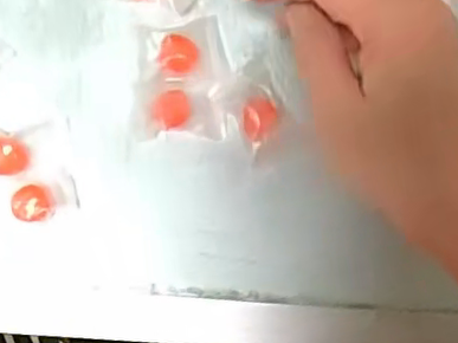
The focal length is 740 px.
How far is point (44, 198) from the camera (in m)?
0.37
